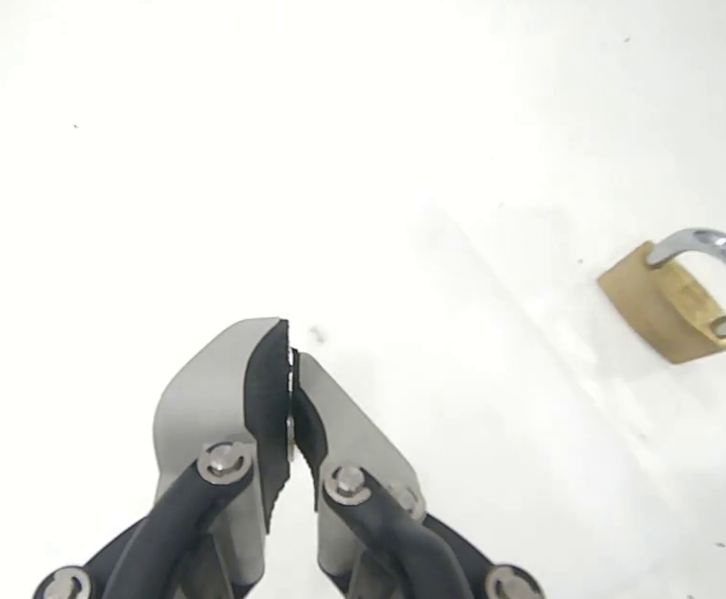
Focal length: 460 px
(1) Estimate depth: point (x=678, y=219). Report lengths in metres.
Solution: 0.204 m
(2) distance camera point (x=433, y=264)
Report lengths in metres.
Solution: 0.205 m
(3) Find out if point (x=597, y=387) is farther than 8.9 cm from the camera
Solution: yes
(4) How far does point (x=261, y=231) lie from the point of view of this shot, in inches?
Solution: 8.5 in
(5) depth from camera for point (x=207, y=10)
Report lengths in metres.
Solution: 0.259 m
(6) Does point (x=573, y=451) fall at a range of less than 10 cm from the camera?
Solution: no
